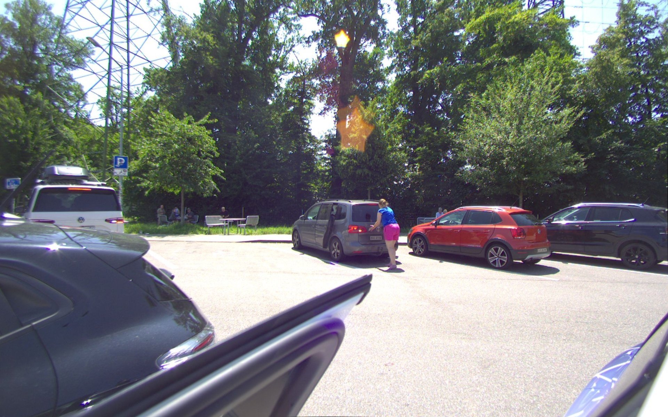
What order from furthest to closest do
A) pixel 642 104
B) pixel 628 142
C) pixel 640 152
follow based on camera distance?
pixel 642 104
pixel 628 142
pixel 640 152

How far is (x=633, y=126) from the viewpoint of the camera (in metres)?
20.1

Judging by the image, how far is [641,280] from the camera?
688 centimetres

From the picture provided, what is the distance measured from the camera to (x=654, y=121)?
19.4m

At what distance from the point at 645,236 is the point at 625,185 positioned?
15.8m

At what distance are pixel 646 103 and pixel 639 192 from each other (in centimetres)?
687

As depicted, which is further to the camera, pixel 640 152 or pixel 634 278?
pixel 640 152

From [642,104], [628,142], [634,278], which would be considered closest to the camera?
[634,278]

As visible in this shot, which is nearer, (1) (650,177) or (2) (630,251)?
(2) (630,251)

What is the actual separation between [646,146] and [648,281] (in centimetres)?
1849

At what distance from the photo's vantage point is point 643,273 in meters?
7.63

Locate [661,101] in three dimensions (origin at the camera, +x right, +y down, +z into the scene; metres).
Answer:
(21.69, -6.47, 22.56)

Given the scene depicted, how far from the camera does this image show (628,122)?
2104cm

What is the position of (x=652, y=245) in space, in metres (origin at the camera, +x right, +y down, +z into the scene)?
(7.70, 0.94, 8.23)

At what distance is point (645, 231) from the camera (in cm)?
830

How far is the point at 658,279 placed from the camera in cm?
702

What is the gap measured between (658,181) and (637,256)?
15723 mm

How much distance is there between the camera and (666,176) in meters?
20.4

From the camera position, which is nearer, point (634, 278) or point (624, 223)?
point (634, 278)

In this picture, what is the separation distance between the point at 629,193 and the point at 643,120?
286 inches

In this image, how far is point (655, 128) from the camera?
63.0 ft

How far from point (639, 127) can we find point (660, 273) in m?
17.6

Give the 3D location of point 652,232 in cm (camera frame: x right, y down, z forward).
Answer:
(766, 64, 819)
